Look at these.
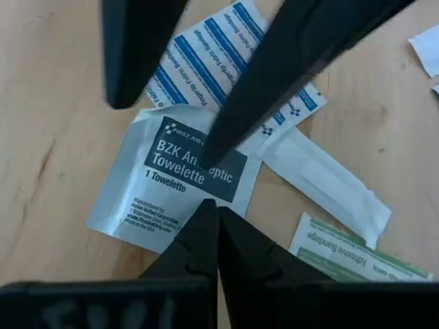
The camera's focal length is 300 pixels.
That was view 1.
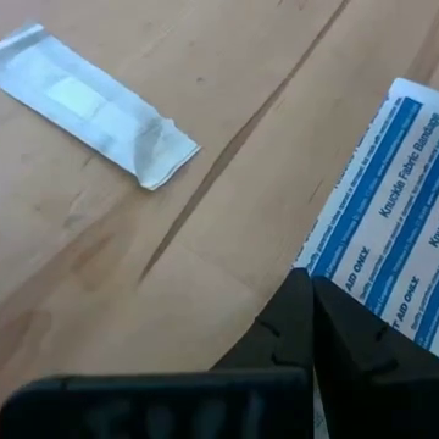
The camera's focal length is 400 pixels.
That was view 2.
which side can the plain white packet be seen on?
Left

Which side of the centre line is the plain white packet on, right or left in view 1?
Right

